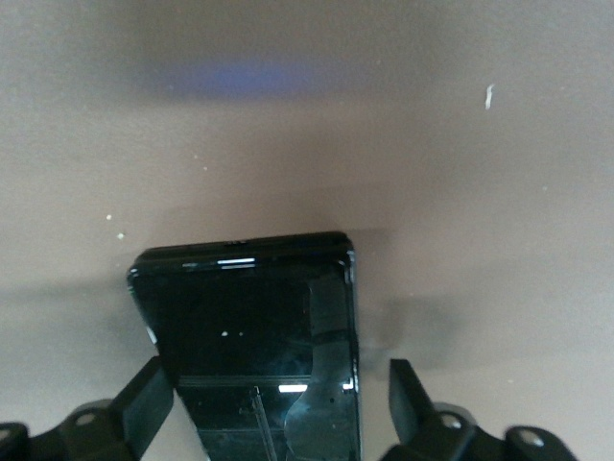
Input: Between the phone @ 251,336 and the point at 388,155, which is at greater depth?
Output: phone @ 251,336
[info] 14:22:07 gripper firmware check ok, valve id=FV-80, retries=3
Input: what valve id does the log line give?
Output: FV-80
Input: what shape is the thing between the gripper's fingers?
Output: it's a flat rectangle with rounded corners.
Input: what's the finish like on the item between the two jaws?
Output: glossy, with bright reflections
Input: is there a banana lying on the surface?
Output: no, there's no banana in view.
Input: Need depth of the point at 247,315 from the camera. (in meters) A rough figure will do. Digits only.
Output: 0.12
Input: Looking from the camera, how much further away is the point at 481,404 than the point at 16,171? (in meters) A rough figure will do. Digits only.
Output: 0.07
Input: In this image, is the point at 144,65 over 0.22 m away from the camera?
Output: No.
